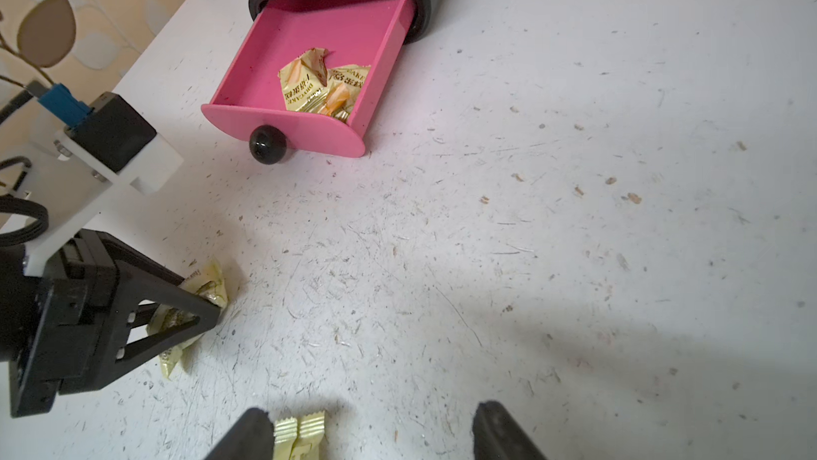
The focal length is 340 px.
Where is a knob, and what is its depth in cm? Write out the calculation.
Location: (270, 143)
Opposite edges: (249, 145), (286, 145)
Apparent size = 286 − 249 = 37 px
Real size ≈ 3.0 cm
Distance from the camera = focal length × real size / apparent size = 340 × 3.0 / 37 = 27.6 cm
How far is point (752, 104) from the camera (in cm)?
18.4
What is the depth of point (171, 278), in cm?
25.3
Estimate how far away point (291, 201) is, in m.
0.283
